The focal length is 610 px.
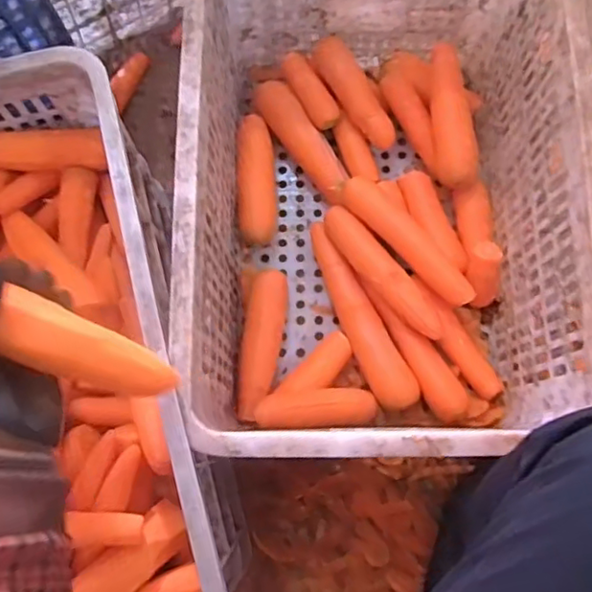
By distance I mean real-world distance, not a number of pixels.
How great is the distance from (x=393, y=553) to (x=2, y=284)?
1.748 feet

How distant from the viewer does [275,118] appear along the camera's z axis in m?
0.77

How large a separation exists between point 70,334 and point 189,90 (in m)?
0.26

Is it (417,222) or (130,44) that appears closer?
(417,222)

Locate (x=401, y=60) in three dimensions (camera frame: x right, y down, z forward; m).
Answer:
(0.134, -0.299, 0.772)

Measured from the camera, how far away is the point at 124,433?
512 mm

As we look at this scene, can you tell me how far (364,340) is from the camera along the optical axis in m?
0.70

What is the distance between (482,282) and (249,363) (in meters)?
0.28

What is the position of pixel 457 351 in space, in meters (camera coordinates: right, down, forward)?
(0.186, 0.063, 0.699)

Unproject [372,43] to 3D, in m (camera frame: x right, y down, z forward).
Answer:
(0.097, -0.321, 0.772)

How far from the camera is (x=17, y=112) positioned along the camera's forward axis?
0.58 m

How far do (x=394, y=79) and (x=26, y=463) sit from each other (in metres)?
0.62

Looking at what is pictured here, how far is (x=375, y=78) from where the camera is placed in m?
0.77

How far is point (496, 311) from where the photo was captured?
0.73m

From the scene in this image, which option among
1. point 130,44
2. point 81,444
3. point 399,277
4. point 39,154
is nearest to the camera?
point 81,444

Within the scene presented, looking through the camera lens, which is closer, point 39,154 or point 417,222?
point 39,154

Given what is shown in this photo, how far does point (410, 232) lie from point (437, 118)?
155mm

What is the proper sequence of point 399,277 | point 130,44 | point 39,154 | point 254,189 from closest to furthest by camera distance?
point 39,154 < point 399,277 < point 254,189 < point 130,44

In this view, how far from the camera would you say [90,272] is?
23.87 inches

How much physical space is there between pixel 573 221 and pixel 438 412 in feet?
0.89

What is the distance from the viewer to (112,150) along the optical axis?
0.52 metres

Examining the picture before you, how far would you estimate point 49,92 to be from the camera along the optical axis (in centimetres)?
56.5
